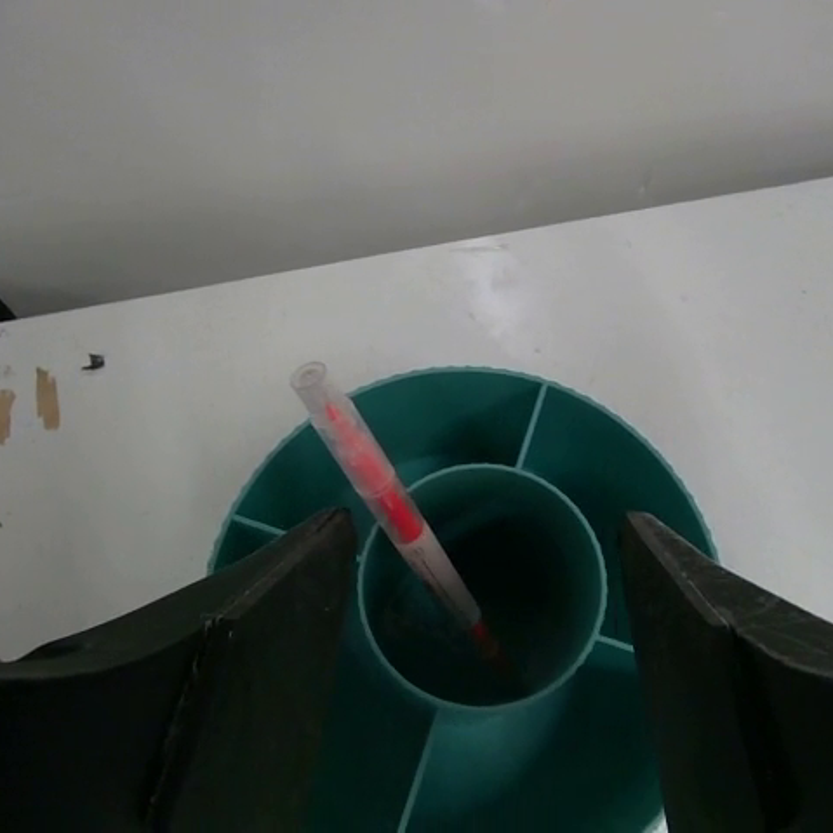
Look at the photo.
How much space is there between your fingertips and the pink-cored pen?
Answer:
About 3.9cm.
